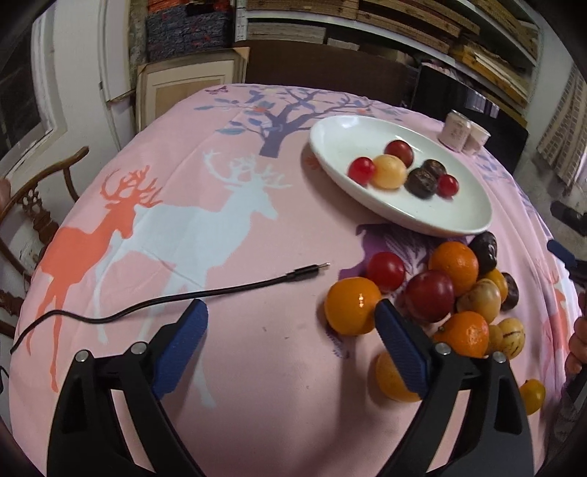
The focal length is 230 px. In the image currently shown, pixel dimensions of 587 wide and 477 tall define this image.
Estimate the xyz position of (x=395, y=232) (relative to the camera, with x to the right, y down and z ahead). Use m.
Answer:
(0.101, -0.009, 0.200)

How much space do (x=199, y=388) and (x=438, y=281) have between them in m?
0.164

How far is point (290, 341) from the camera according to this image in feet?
0.426

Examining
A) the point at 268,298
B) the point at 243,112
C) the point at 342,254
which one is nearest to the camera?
the point at 268,298

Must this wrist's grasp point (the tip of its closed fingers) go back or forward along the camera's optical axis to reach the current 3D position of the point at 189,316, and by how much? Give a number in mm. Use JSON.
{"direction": "back", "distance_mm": 35}

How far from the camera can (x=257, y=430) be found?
92mm

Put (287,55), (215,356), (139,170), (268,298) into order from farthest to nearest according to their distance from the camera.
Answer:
(287,55)
(139,170)
(268,298)
(215,356)

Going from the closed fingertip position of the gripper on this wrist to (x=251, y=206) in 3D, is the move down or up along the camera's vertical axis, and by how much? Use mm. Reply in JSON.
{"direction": "up", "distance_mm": 66}

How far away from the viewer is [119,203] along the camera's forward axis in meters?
0.175

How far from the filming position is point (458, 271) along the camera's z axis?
136 millimetres

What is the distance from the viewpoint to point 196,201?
0.627 feet

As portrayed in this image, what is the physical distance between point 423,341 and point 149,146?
34.3cm

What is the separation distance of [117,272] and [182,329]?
0.332 ft

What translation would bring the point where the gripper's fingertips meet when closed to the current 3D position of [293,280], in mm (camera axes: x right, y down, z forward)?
(2, -7, 27)

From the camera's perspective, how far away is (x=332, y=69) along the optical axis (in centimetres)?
86.1

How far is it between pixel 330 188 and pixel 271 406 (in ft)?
0.668

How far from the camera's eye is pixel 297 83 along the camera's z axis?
0.923 m

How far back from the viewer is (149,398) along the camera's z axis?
45 millimetres

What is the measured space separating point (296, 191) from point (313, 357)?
0.154 meters

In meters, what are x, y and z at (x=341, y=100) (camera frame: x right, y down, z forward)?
(0.125, -0.343, 0.460)

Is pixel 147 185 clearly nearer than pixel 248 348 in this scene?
No

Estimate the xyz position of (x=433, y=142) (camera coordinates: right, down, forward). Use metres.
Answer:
(0.241, -0.166, 0.296)

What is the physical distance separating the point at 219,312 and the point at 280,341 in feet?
0.140

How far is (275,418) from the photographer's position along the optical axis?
3.86 inches

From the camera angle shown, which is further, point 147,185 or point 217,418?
point 147,185

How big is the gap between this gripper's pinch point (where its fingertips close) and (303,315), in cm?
2.0

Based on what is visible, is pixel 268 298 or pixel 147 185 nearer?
pixel 268 298
